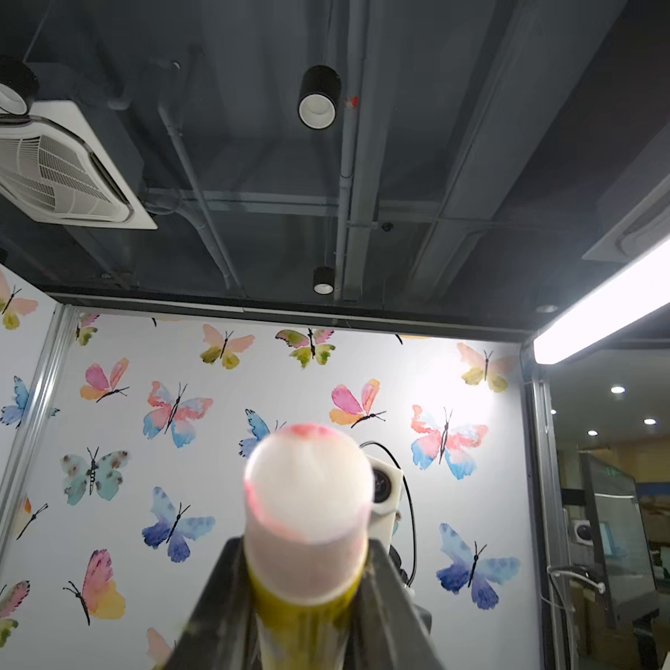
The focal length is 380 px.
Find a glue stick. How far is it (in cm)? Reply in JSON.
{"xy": [296, 617], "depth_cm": 6.3}
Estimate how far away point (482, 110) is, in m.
1.899
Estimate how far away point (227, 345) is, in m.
0.809
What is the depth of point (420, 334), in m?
0.793
